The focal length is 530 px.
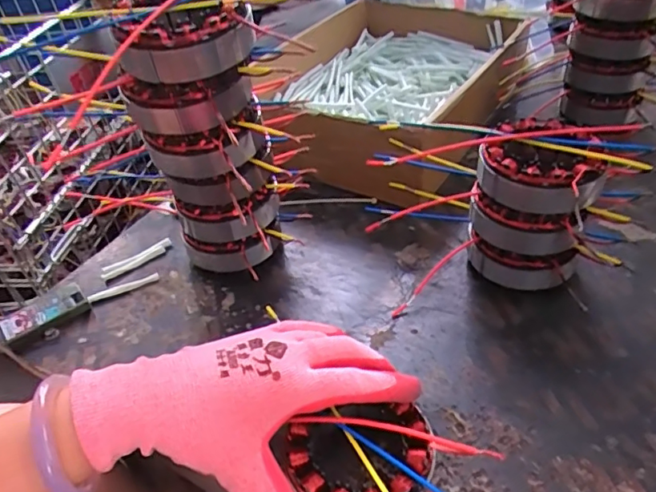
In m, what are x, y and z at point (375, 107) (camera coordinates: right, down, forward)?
(0.052, -0.152, 0.586)

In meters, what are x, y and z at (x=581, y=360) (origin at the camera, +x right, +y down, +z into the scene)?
(0.180, 0.082, 0.379)

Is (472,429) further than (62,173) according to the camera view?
No

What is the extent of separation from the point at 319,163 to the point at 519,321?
0.231 m

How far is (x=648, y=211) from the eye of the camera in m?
0.501

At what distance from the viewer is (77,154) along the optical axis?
1185mm

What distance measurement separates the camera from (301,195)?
0.540 m

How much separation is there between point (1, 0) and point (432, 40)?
1.548 m

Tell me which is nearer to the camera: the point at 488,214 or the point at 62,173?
the point at 488,214

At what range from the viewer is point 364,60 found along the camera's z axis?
0.700 metres

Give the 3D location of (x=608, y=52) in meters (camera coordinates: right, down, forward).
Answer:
(0.292, -0.201, 0.556)

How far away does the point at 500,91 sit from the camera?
0.611 m

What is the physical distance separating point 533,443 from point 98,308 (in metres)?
0.357

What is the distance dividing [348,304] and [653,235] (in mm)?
280

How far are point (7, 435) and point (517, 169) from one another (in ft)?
1.124

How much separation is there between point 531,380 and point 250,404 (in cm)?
20.3

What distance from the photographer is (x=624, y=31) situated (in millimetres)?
537

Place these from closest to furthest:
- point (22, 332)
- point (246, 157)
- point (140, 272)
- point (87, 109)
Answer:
point (246, 157), point (22, 332), point (140, 272), point (87, 109)

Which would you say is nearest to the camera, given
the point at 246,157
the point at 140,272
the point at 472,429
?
the point at 472,429

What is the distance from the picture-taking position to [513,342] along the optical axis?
0.396m

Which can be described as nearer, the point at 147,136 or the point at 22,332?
the point at 147,136

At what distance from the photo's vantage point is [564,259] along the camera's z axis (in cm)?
41.5

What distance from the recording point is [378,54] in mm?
719
